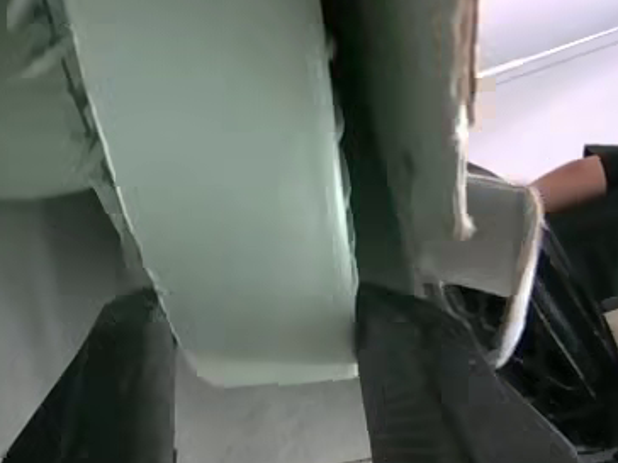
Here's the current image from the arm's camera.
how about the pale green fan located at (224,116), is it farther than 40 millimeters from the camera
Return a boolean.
true
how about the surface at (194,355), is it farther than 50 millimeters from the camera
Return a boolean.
true
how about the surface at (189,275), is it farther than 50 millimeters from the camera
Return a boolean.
true
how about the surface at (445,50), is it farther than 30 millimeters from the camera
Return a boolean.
true
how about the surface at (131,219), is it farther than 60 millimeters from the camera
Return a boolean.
true
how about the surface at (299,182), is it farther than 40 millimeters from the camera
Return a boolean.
true
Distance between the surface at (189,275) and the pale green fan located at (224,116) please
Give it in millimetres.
21
